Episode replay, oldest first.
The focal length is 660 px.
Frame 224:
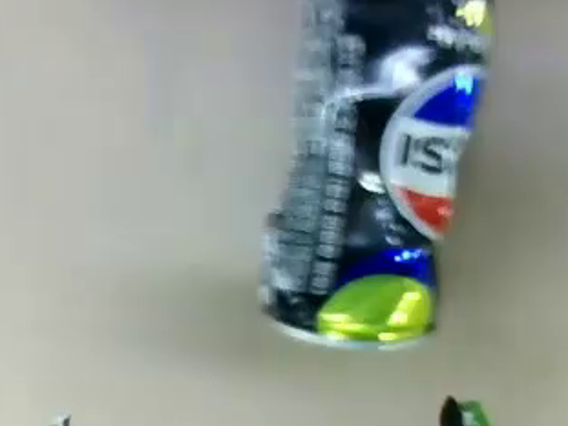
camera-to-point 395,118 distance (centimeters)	16.5
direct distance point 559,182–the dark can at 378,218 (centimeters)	7.1
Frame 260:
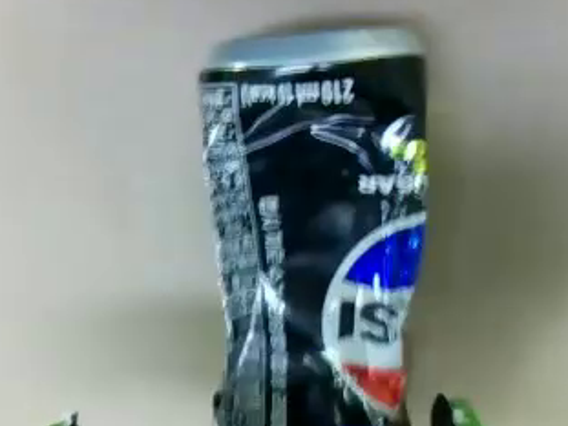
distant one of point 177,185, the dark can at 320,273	point 177,185
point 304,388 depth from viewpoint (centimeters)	14.7
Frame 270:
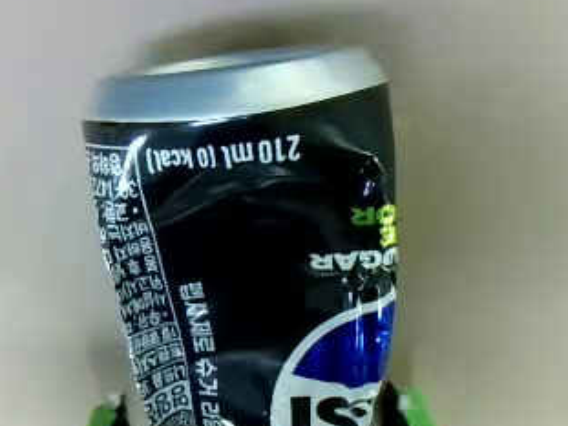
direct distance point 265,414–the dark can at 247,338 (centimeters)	1.5
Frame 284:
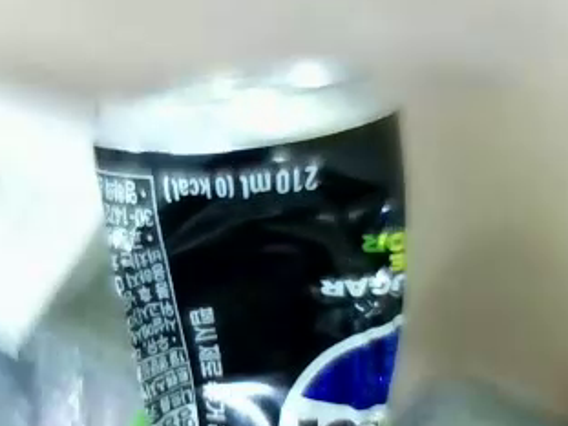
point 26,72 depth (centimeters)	31.9
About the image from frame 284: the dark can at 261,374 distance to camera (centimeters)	9.9
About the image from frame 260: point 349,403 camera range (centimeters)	14.6
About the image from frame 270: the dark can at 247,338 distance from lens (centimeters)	10.7
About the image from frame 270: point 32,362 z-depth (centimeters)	15.9
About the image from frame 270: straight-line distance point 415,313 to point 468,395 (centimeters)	2.7
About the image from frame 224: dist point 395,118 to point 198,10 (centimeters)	8.3
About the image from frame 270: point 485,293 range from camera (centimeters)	14.8
